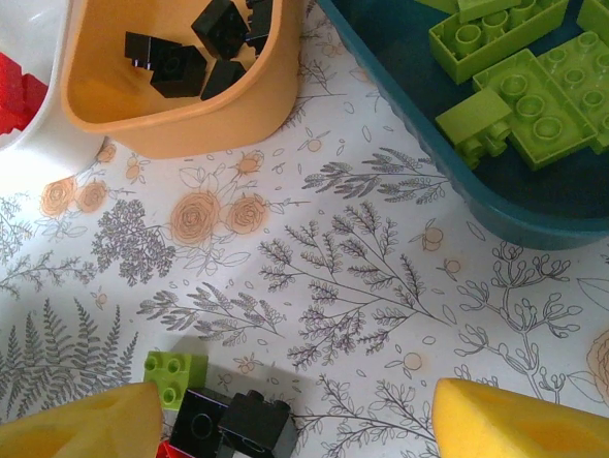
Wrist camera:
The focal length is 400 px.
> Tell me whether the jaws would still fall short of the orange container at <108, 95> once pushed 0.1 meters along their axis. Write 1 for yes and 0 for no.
1
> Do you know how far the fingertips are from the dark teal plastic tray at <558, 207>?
18.3 centimeters
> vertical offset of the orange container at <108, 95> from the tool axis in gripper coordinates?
4.8 centimeters up
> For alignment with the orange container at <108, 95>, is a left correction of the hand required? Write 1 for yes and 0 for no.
1
